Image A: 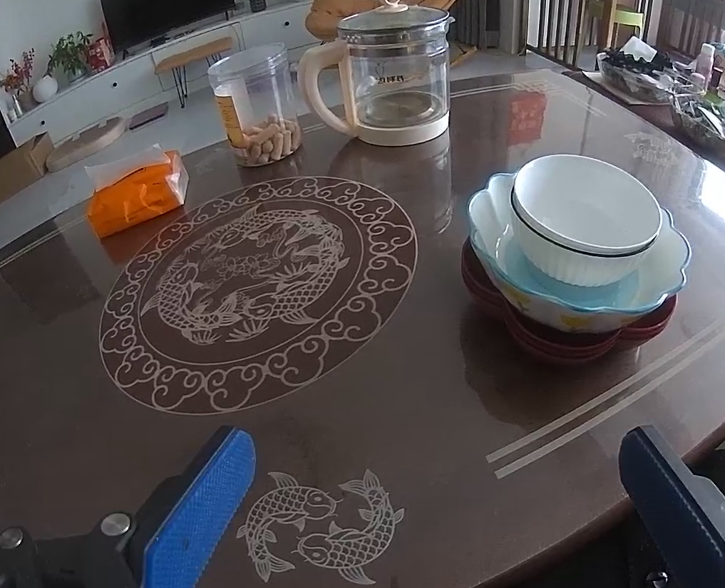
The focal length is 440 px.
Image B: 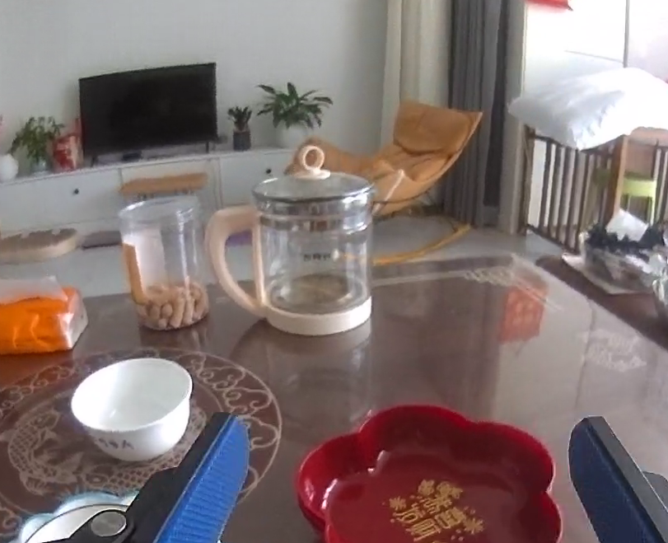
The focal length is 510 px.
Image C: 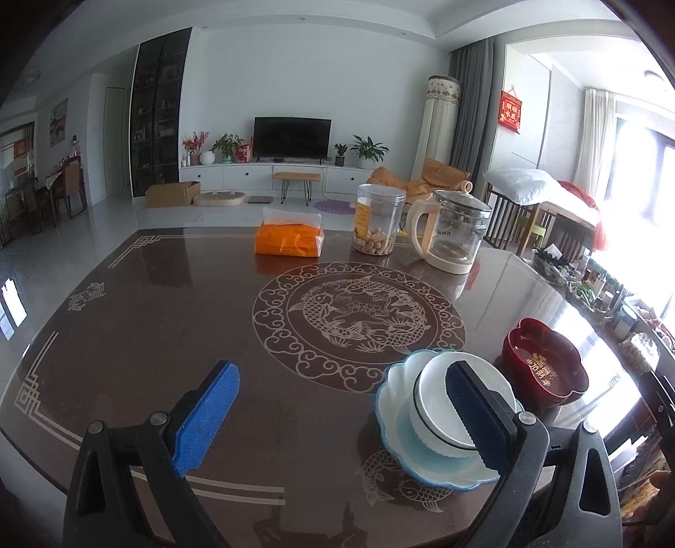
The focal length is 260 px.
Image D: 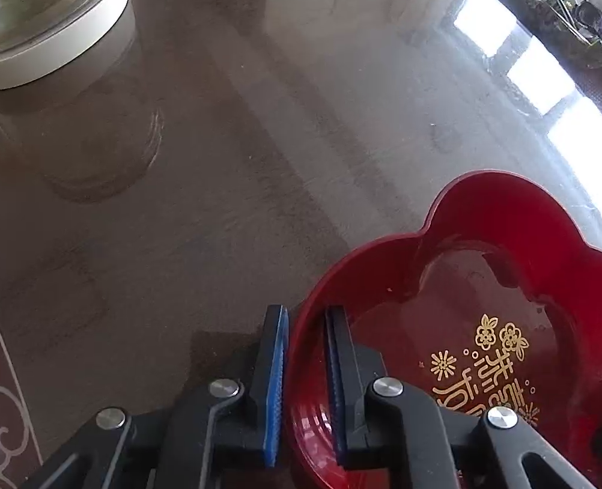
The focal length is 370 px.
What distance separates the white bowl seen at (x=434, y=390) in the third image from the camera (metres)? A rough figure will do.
roughly 0.23 m

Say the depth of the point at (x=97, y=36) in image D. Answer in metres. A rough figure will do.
roughly 0.18 m

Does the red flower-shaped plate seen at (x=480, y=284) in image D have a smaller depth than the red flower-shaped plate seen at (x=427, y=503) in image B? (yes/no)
yes

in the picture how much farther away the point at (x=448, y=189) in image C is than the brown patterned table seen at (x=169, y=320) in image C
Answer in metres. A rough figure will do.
roughly 1.70 m

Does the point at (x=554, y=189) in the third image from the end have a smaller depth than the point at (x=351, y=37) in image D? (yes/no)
no

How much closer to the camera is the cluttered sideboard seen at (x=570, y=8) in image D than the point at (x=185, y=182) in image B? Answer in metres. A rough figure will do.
2.32 m

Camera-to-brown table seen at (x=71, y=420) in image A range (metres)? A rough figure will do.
roughly 0.34 m

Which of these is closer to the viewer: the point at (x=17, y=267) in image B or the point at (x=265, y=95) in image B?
the point at (x=17, y=267) in image B

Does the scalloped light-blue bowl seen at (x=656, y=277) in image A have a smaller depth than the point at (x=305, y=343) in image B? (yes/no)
yes

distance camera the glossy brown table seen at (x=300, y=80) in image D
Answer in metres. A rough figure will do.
roughly 0.19 m

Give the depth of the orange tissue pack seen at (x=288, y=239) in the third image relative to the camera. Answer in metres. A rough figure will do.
roughly 0.53 m

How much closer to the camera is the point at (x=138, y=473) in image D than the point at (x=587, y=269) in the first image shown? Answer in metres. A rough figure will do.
0.19 m

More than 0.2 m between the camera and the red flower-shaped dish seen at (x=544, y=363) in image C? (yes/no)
yes

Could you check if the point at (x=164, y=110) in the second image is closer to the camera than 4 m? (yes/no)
yes

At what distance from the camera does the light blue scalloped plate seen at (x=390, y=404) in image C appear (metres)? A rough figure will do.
roughly 0.24 m

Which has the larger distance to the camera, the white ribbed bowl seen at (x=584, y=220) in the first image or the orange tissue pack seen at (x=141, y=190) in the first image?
the orange tissue pack

